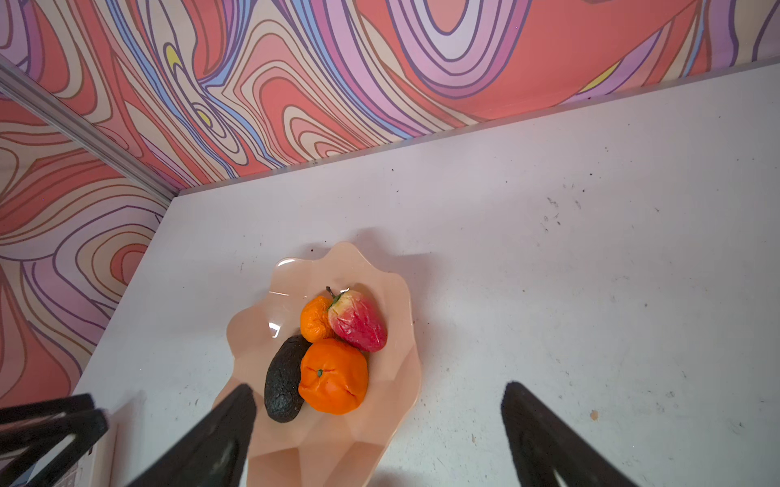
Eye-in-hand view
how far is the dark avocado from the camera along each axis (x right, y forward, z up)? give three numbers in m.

(-0.104, 0.306, -0.143)

